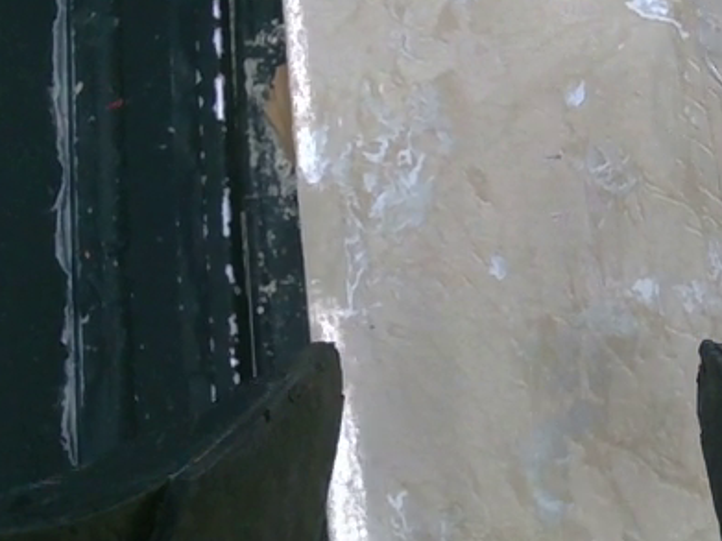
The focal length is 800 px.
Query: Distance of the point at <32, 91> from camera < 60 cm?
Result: yes
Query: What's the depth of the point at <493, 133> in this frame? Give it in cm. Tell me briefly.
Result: The point at <493, 133> is at a depth of 29.4 cm.
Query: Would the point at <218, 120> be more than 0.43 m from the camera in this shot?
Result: no
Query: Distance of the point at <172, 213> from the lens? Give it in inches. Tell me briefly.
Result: The point at <172, 213> lies at roughly 12.8 in from the camera.
